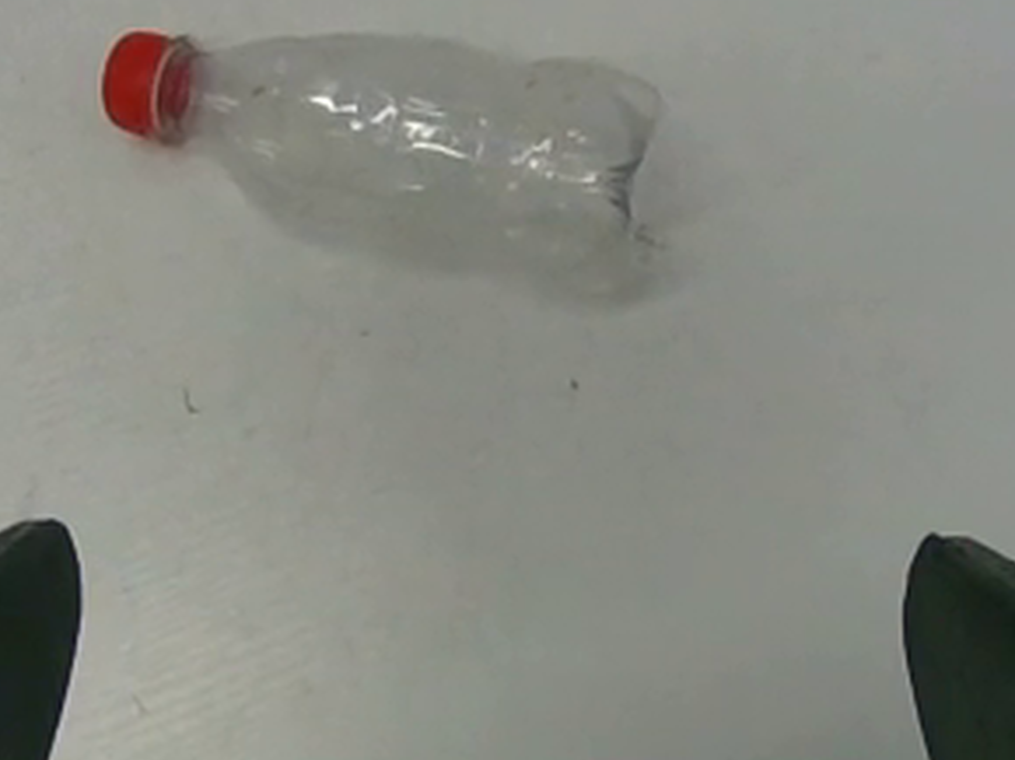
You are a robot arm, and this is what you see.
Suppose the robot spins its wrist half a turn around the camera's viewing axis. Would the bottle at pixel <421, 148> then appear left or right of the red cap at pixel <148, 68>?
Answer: left
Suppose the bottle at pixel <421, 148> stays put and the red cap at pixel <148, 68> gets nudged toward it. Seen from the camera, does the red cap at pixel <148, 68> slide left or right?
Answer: right
